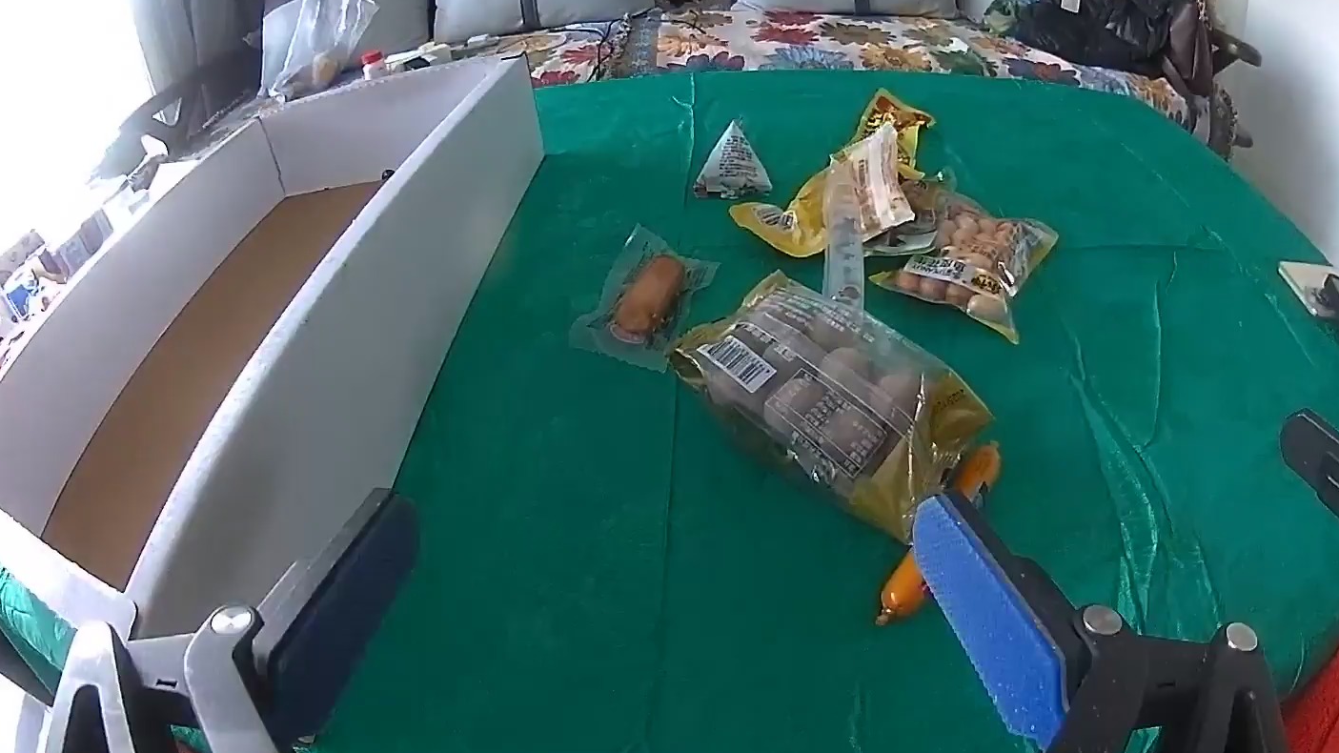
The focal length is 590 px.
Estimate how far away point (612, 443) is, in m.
0.27
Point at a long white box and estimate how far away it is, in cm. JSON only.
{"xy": [292, 355], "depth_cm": 18.9}
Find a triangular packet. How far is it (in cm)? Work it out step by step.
Location: (732, 160)
Edge pixels: (693, 187), (756, 154)
Apparent size = sqrt((756 - 693)^2 + (187 - 154)^2) = 71 px
Physical size: about 5.3 cm
Distance = focal length * physical size / apparent size = 590 * 5.3 / 71 = 44.0 cm
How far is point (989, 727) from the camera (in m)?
0.15
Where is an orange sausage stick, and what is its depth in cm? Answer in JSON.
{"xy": [902, 588], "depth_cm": 18.9}
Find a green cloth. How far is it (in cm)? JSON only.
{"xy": [559, 574], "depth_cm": 22.1}
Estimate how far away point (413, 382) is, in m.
0.28
